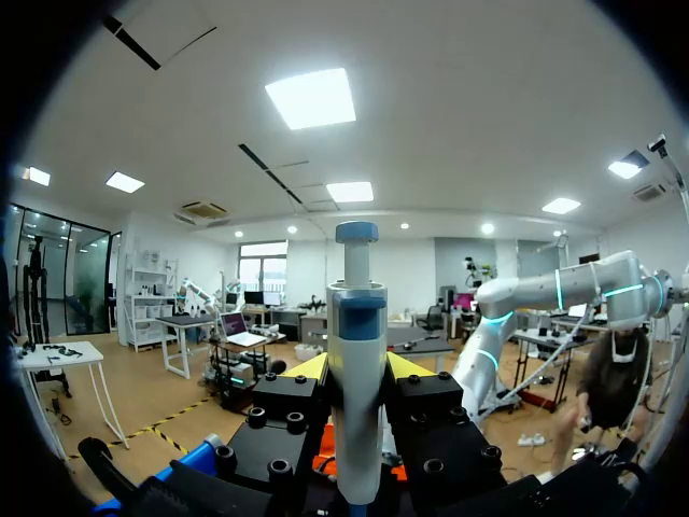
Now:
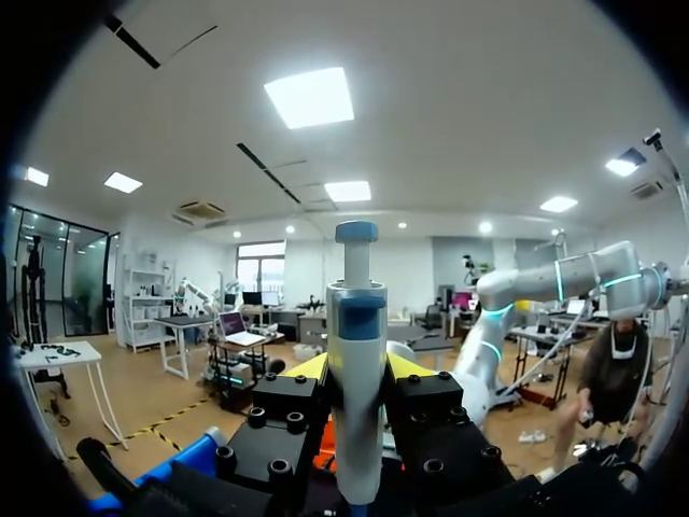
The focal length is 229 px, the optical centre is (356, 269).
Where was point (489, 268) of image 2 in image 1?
[491, 271]
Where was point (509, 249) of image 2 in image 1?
[512, 250]
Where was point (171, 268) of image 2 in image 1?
[173, 268]
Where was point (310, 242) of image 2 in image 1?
[312, 242]
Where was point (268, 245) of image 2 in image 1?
[270, 244]
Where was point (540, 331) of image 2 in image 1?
[542, 334]
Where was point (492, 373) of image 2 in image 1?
[490, 378]
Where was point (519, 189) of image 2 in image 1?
[521, 190]
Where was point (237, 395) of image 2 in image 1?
[238, 395]
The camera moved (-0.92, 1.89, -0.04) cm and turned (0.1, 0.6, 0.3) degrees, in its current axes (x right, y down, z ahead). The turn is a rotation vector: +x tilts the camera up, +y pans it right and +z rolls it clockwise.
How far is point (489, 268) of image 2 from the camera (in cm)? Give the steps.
Same point in image 1: (491, 271)
Lens distortion: too large to triangulate
Depth by eye ≈ 218.5 cm
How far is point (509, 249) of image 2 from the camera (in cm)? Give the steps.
Same point in image 1: (512, 250)
Lens distortion: too large to triangulate
Depth by eye ≈ 516.9 cm
